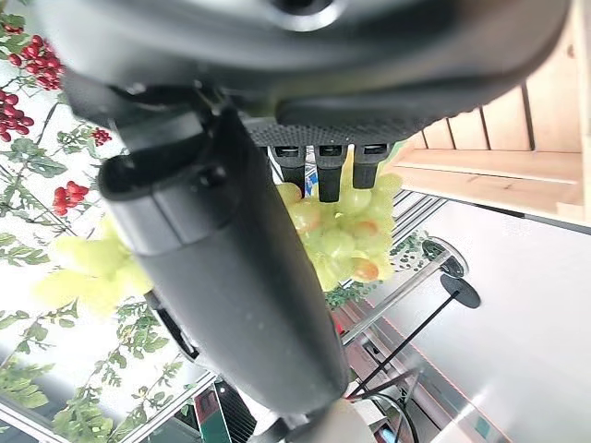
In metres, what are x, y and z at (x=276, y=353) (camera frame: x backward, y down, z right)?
(-0.077, 0.034, -0.004)

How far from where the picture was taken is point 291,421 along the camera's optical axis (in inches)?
8.92

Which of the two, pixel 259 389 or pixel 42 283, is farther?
pixel 42 283

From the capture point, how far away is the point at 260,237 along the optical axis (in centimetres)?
6.6

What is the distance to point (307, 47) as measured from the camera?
0.043m

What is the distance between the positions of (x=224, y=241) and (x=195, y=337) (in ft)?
0.109

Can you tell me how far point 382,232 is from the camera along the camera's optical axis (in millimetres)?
174

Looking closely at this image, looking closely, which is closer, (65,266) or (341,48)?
(341,48)

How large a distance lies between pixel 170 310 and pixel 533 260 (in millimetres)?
1421

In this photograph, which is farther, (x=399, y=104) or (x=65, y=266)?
(x=65, y=266)

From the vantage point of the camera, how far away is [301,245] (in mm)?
82

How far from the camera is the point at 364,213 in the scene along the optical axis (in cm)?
17.4

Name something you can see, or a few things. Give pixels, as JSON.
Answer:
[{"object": "grapes", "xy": [337, 231]}]

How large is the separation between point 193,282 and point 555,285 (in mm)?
1470

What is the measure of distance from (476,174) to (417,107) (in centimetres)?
45.3

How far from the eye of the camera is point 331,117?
0.066m

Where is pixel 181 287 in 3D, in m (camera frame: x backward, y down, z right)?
(-0.064, 0.013, -0.025)

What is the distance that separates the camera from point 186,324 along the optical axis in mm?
73
